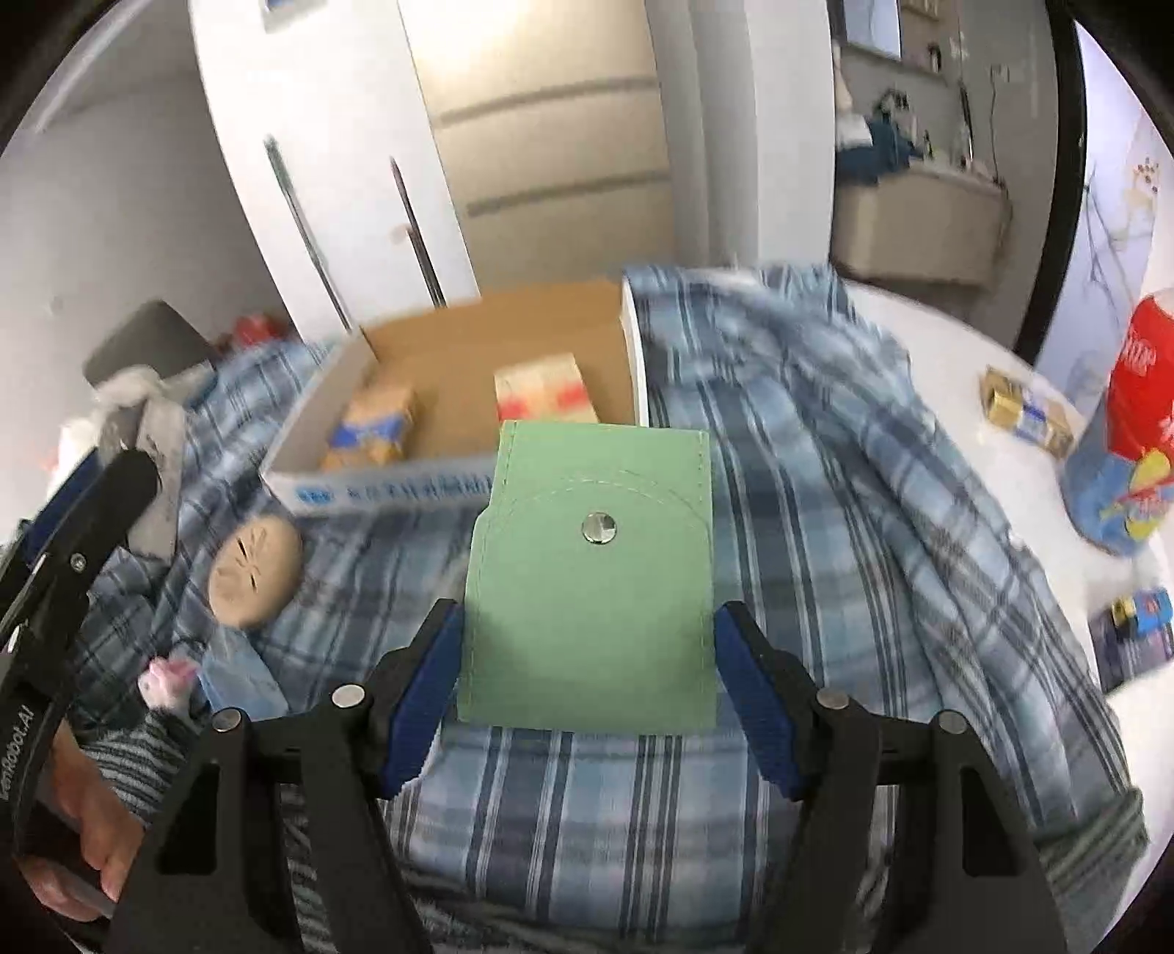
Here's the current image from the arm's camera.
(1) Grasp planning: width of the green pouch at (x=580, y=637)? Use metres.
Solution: approximately 0.070 m
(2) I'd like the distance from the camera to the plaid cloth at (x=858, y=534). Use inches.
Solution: approximately 8.0 in
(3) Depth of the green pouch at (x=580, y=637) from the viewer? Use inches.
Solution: approximately 4.7 in
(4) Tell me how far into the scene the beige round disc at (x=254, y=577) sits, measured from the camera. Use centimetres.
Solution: approximately 22.5 cm
